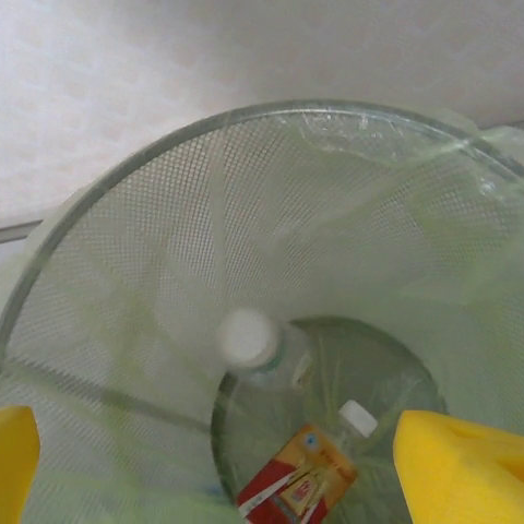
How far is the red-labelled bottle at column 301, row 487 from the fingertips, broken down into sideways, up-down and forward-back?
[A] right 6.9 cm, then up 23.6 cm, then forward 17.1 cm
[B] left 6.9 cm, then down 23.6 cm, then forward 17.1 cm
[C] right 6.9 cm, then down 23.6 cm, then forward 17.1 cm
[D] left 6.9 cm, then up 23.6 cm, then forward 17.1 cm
C
